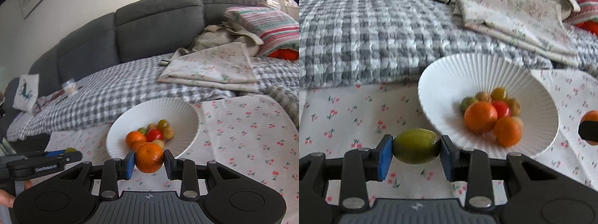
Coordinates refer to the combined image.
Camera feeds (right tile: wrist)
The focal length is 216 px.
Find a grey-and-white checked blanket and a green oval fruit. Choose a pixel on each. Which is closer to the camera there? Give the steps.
Grey-and-white checked blanket: at (339, 30), depth: about 35.2 cm
Green oval fruit: at (416, 146), depth: about 13.9 cm
Compare the depths: 13.9 < 35.2
Closer to the camera: green oval fruit
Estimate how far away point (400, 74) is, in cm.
34.7
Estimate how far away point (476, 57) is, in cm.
36.9
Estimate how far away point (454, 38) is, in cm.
38.9
